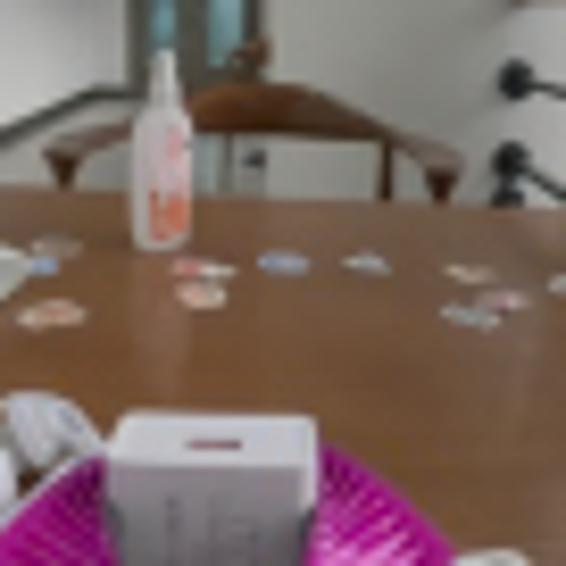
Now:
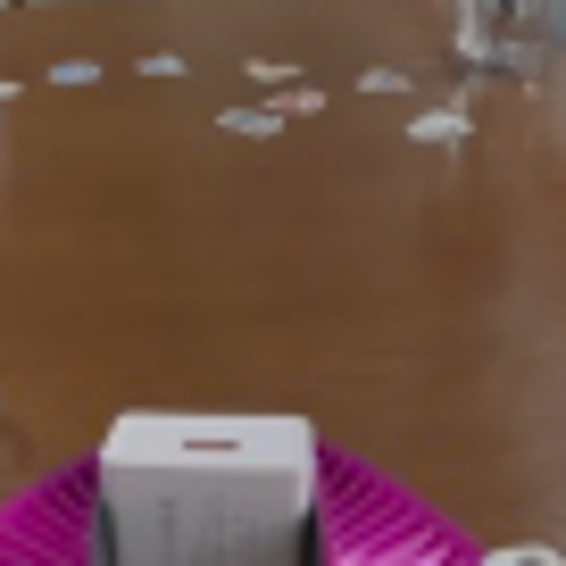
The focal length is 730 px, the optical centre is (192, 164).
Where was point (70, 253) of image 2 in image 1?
[353, 420]
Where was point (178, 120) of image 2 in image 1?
[389, 311]
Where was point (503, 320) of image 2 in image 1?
out of view
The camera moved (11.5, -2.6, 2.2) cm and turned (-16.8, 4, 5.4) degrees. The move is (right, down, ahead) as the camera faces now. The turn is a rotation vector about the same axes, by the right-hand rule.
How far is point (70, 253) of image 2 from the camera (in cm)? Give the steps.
Same point in image 1: (353, 420)
Lens distortion: too large to triangulate
Depth by eye: about 33.1 cm
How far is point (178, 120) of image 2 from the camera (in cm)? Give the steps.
Same point in image 1: (389, 311)
Lens distortion: too large to triangulate
Depth by eye: about 45.2 cm
